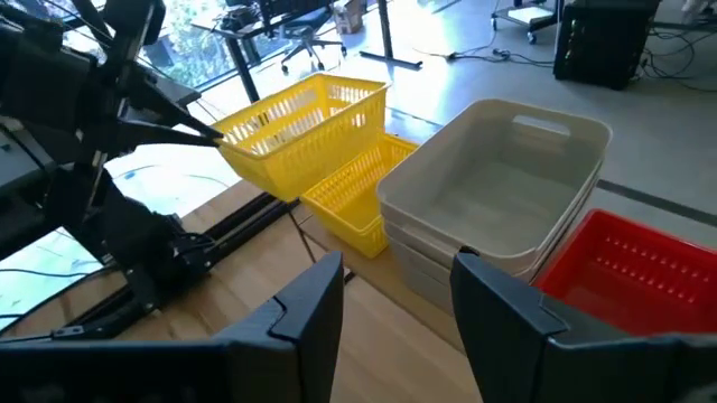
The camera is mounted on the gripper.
- ok so the spot at pixel (232, 308) and the spot at pixel (604, 43), which one is further away from the camera in this shot
- The spot at pixel (604, 43)
- What's the distance between the spot at pixel (232, 308) and the spot at pixel (658, 317)? A rough figure will do. Say it as you would aloud.
- Fifty-five centimetres
- Need depth of the spot at pixel (35, 116) from the camera. A rough figure will do. Say it as you would aloud.
- Twenty-four centimetres
- Checking: how far is the spot at pixel (35, 116) from the spot at pixel (348, 359)? A rough figure will do. Say it as you would aloud.
- Forty-two centimetres
- How much distance separates the camera from the spot at pixel (108, 122)? A rough figure will do. Say it as you would aloud.
- Twenty-seven centimetres
